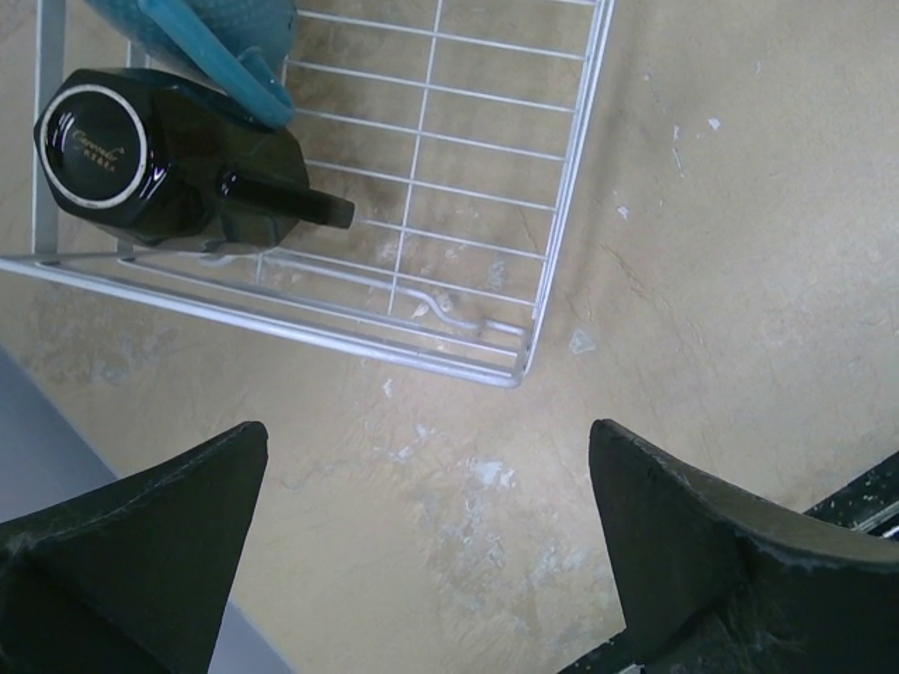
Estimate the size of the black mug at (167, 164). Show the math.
Physical size ≈ 12.3 cm
Endpoints: (49, 105), (292, 227)
Size in the image = √((292 - 49)² + (227 - 105)²) = 272 px
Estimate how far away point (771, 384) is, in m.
0.342
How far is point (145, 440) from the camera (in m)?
0.417
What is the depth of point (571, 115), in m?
0.333
